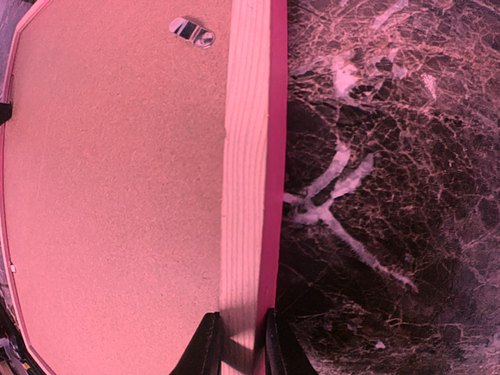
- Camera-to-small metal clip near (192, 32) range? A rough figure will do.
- 4 inches
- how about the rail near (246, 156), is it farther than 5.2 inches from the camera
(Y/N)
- N
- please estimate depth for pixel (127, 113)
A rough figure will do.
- 5 inches
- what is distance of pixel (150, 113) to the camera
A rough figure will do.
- 5 inches
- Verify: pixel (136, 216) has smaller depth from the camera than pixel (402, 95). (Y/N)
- N
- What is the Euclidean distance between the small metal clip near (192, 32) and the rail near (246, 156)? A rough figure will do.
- 3 inches
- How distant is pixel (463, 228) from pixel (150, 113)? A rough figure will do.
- 6 inches
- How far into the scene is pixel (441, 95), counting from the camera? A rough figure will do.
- 3 inches
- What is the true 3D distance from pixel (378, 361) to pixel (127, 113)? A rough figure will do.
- 7 inches
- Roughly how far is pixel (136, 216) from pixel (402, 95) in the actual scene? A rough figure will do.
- 5 inches
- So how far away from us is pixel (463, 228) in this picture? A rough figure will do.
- 3 inches
